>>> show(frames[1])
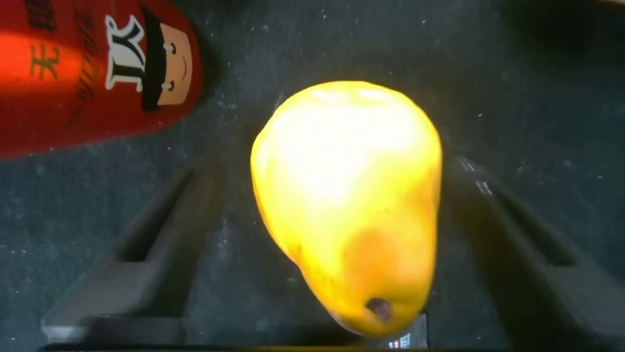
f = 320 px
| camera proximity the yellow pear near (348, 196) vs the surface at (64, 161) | the yellow pear near (348, 196) |
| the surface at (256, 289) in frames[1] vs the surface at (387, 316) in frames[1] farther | the surface at (256, 289) in frames[1] |
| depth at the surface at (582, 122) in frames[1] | 13 centimetres |
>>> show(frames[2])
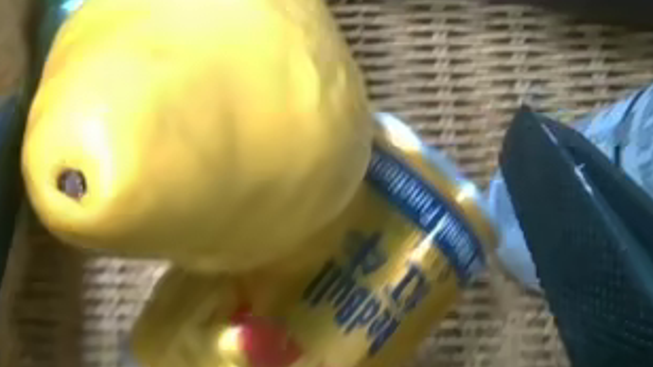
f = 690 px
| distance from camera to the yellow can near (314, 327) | 17 centimetres |
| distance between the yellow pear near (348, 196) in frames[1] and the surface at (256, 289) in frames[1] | 10 centimetres |
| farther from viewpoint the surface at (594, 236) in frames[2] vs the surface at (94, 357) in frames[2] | the surface at (94, 357) in frames[2] |
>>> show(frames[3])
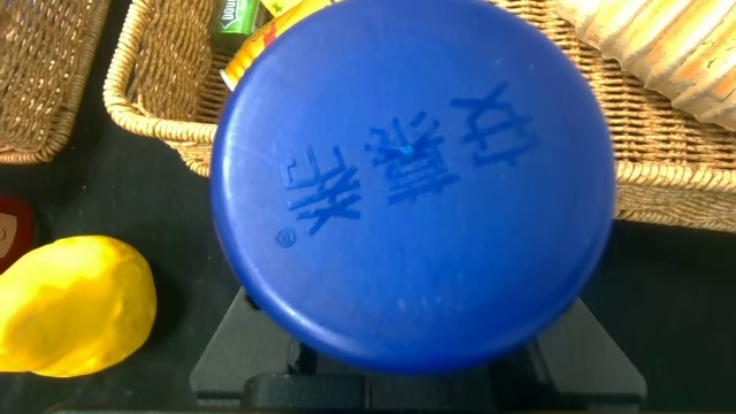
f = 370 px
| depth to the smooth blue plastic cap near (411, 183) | 6 centimetres |
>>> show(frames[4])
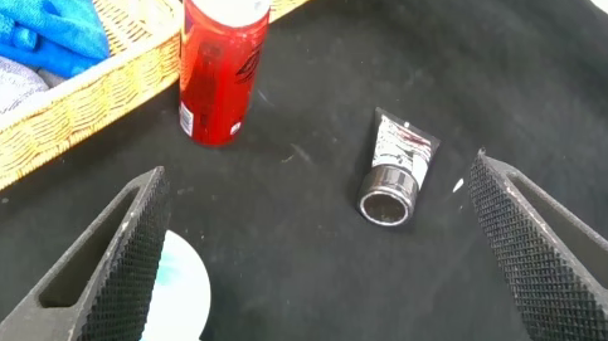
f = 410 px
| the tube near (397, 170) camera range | 36 centimetres |
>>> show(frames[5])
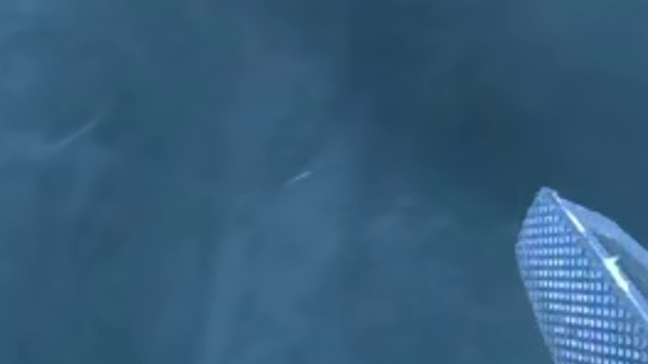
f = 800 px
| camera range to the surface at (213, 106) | 24 centimetres |
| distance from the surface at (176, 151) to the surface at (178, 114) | 1 centimetre |
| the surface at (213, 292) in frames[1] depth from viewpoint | 16 centimetres |
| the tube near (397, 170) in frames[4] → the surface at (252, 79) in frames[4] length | 15 centimetres |
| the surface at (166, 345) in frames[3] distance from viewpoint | 21 centimetres |
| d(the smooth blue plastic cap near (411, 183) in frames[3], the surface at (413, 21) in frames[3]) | 3 centimetres |
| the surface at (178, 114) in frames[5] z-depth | 24 centimetres |
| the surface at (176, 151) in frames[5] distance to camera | 24 centimetres |
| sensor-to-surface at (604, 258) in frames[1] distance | 14 centimetres |
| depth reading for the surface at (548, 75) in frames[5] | 24 centimetres |
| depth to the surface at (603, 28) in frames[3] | 20 centimetres |
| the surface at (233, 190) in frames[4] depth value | 35 centimetres |
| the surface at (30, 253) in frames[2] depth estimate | 22 centimetres |
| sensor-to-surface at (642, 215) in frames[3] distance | 19 centimetres |
